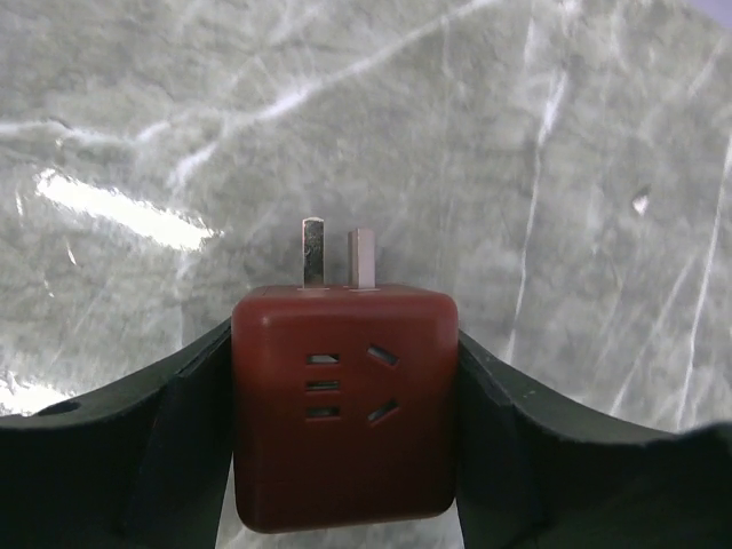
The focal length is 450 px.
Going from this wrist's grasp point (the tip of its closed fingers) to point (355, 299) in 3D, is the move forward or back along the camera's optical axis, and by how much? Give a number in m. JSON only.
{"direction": "back", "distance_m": 0.044}

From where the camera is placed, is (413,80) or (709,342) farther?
(709,342)

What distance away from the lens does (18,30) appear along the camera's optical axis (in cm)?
13.7

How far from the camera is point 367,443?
0.342ft

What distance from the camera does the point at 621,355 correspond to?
19.9 cm

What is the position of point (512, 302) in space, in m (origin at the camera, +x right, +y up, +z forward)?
(0.061, -0.010, 0.184)

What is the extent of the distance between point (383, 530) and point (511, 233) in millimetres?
129

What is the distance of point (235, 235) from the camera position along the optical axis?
0.156 m

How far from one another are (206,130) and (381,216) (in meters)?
0.068

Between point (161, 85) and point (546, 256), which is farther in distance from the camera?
point (546, 256)

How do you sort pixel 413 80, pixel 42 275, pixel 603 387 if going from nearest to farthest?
pixel 42 275 → pixel 413 80 → pixel 603 387

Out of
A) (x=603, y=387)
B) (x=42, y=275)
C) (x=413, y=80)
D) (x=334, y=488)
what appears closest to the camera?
(x=334, y=488)

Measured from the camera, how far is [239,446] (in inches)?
4.03

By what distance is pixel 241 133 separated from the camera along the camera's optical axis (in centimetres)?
15.5

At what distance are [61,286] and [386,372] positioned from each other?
112 millimetres

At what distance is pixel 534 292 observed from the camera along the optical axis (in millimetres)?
187

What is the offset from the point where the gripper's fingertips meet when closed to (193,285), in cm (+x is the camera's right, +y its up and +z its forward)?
(-5.3, 1.5, 0.4)

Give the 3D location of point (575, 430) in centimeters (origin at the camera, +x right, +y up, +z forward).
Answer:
(3.1, -2.2, 6.5)

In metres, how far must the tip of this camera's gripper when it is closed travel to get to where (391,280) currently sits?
0.032

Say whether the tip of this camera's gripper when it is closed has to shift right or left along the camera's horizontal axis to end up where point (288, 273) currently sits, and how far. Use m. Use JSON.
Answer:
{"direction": "left", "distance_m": 0.021}

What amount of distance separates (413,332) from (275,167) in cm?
8.5

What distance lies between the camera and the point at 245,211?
156 mm

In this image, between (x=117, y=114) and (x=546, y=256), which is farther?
(x=546, y=256)

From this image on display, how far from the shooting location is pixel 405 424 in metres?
0.106

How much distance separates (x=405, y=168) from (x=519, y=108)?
0.056m

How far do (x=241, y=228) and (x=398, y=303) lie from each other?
0.075 metres

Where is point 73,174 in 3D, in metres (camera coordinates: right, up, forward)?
(-0.094, 0.033, 0.143)
